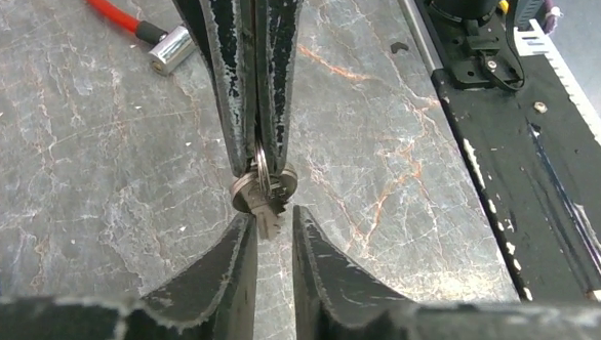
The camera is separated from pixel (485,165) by 0.36 meters.
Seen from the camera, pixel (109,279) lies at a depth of 0.29 meters.
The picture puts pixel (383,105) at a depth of 0.38 meters.
